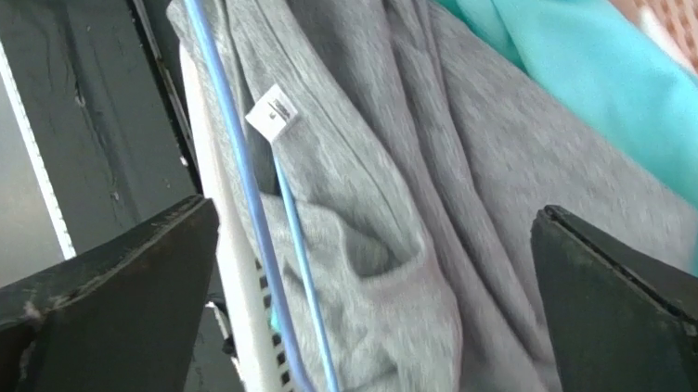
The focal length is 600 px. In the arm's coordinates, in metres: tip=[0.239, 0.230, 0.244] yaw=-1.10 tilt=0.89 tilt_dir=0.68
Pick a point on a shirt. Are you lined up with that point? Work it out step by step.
Shirt: pixel (443, 176)
Where the gripper would land, going straight down: (425, 189)
Gap right in the picture ≈ 0.005 m
Gap up in the picture ≈ 0.004 m
Picture right, in the arm's axes = (cos(yaw), sin(yaw)) = (cos(-1.10), sin(-1.10)) = (0.454, -0.891)
Picture up, in the arm's axes = (-sin(yaw), cos(yaw)) = (0.891, 0.454)
Move = gap right * picture right + gap up * picture up = 0.005 * (0.454, -0.891) + 0.004 * (0.891, 0.454) = (0.006, -0.003) m
Target = tip + move = (0.239, 0.230) + (0.006, -0.003) = (0.245, 0.227) m
Distance to move = sqrt(0.006^2 + (-0.003)^2) = 0.007 m
Lined up (within 0.02 m)? 0.007 < 0.02, so yes
